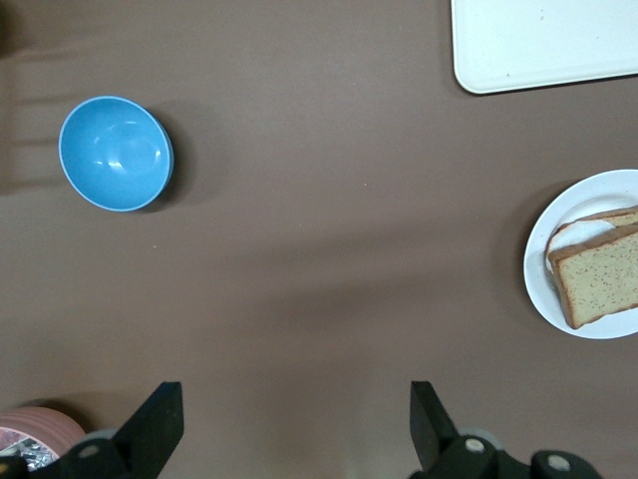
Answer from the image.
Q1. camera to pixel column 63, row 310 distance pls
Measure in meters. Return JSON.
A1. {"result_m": 0.565}

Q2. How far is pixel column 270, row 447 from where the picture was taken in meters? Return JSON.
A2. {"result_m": 0.604}

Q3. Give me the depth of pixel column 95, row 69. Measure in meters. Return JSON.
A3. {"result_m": 0.487}

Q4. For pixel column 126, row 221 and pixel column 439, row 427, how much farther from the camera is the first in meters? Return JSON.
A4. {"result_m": 0.415}

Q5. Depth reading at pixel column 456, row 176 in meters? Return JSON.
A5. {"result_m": 0.500}

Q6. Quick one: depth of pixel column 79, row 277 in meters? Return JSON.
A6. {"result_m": 0.552}

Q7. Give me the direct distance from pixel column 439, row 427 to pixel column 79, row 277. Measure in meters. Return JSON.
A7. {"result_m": 0.582}

